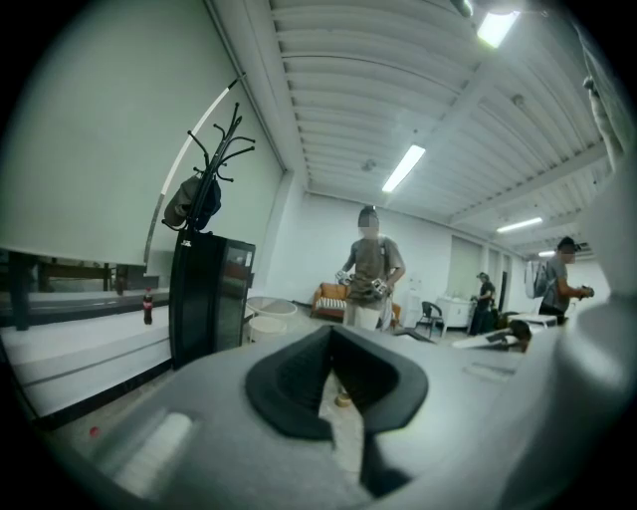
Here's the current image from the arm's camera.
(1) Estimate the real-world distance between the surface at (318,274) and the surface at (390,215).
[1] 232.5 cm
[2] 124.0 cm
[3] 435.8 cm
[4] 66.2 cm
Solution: 1
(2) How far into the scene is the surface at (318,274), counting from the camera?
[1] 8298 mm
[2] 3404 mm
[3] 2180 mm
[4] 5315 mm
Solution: 2
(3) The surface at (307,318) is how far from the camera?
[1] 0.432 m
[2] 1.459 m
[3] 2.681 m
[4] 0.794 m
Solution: 3
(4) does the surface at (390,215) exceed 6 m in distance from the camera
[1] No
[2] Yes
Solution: 1
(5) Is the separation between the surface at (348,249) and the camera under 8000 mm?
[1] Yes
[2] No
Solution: 1
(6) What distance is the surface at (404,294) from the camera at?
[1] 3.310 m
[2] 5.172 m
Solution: 1
